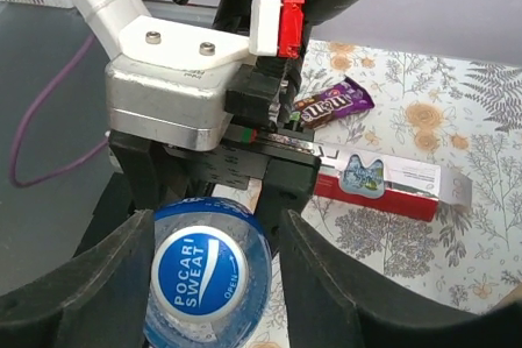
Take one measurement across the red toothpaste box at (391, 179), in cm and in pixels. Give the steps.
Actual size ≈ 6.0 cm
Opposite edges: (385, 211), (396, 157)
Apparent size = sqrt((396 - 385)^2 + (211 - 157)^2) = 55 px
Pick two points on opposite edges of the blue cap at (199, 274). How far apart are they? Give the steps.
Actual size ≈ 2.8 cm
Opposite edges: (199, 226), (199, 321)
Apparent size = 321 - 226 = 95 px
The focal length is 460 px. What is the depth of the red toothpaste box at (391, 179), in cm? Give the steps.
Depth = focal length * actual size / apparent size = 460 * 6.0 / 55 = 50.2 cm
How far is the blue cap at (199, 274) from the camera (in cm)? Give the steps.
Depth = focal length * actual size / apparent size = 460 * 2.8 / 95 = 13.6 cm
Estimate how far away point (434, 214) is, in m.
0.502
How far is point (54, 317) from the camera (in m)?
0.064
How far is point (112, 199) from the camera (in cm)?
56.3
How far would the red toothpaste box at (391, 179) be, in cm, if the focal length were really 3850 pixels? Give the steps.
Depth = focal length * actual size / apparent size = 3850 * 6.0 / 55 = 420.0 cm
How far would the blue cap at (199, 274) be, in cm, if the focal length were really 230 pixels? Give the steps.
Depth = focal length * actual size / apparent size = 230 * 2.8 / 95 = 6.8 cm
